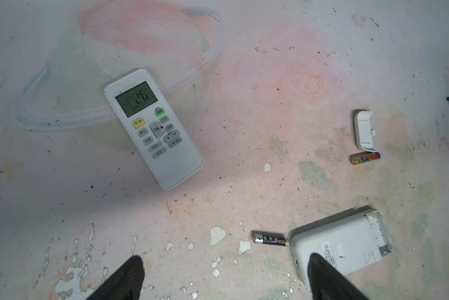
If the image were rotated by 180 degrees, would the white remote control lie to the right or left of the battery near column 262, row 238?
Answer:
right
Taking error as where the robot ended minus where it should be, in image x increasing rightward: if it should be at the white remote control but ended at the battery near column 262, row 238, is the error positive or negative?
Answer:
positive
